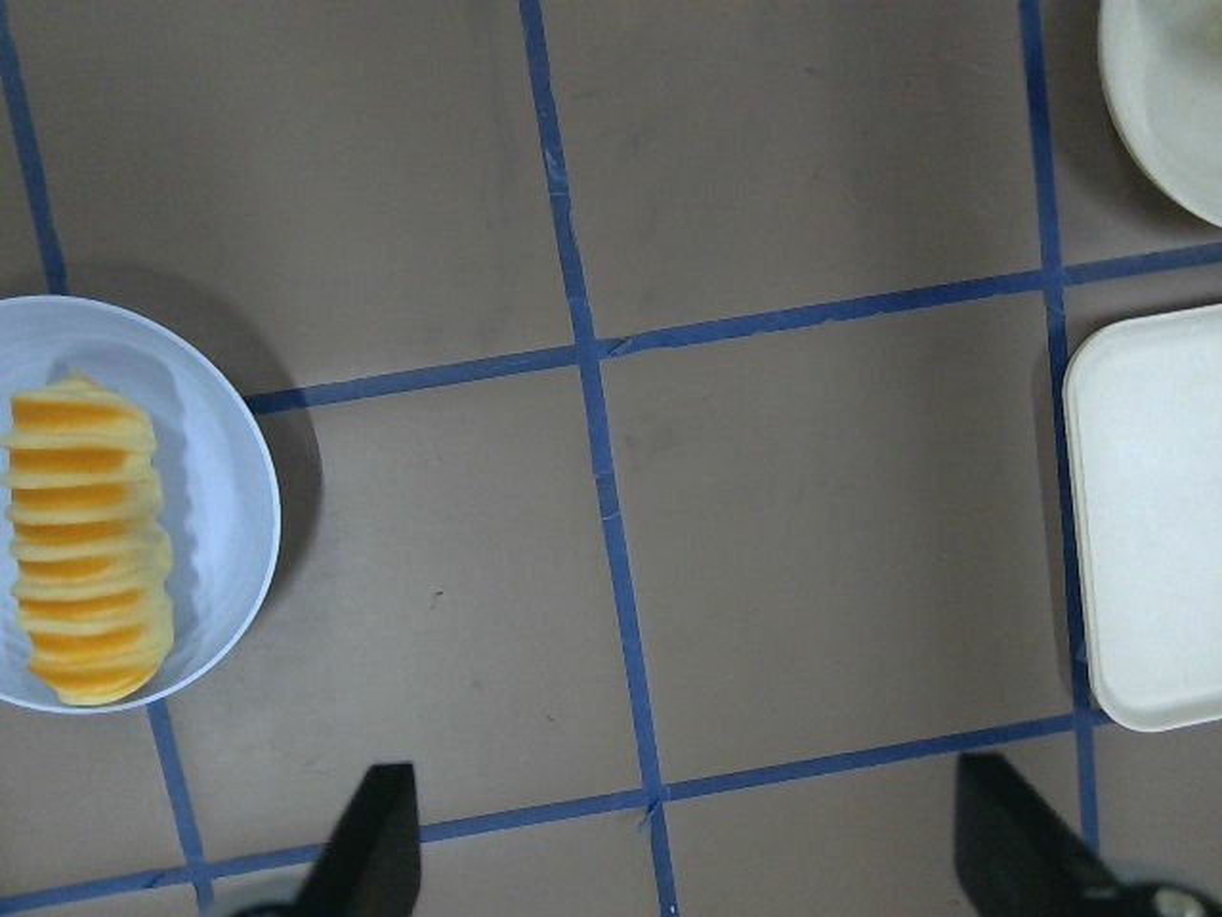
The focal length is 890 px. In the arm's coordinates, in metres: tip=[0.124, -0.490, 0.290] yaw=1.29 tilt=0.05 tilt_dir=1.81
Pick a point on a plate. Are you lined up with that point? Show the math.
Plate: at (226, 497)
Going straight down, the gripper lands at: (614, 522)
Error right in the picture ≈ -0.193 m
Error up in the picture ≈ 0.020 m
Picture right, in the arm's axes = (cos(yaw), sin(yaw)) = (cos(1.29), sin(1.29)) = (0.277, 0.961)
Picture up, in the arm's axes = (-sin(yaw), cos(yaw)) = (-0.961, 0.277)
Move = error right × picture right + error up × picture up = -0.193 × (0.277, 0.961) + 0.020 × (-0.961, 0.277) = (-0.073, -0.180) m
Goal = tip + move = (0.124, -0.490) + (-0.073, -0.180) = (0.051, -0.670) m
Length of the move = √((-0.073)² + (-0.180)²) = 0.194 m
Lined up (within 0.02 m)? 0.194 ≥ 0.02, so no
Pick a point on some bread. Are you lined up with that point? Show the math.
Bread: at (81, 547)
Going straight down, the gripper lands at: (614, 522)
Error right in the picture ≈ -0.243 m
Error up in the picture ≈ 0.004 m
Picture right, in the arm's axes = (cos(yaw), sin(yaw)) = (cos(1.29), sin(1.29)) = (0.277, 0.961)
Picture up, in the arm's axes = (-sin(yaw), cos(yaw)) = (-0.961, 0.277)
Move = error right × picture right + error up × picture up = -0.243 × (0.277, 0.961) + 0.004 × (-0.961, 0.277) = (-0.071, -0.232) m
Goal = tip + move = (0.124, -0.490) + (-0.071, -0.232) = (0.053, -0.722) m
Length of the move = √((-0.071)² + (-0.232)²) = 0.243 m
Lined up (within 0.02 m)? 0.243 ≥ 0.02, so no
